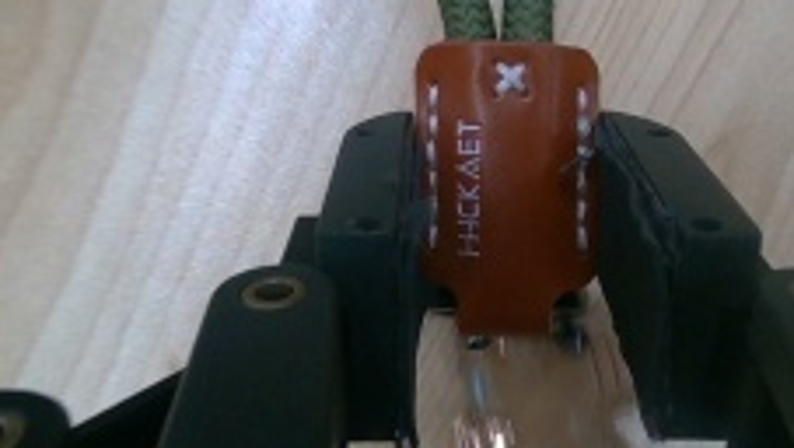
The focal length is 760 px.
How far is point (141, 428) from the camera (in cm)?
7.1
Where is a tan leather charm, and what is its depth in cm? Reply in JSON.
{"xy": [505, 92], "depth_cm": 10.1}
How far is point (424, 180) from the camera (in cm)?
10.4
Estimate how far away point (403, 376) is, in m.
0.08
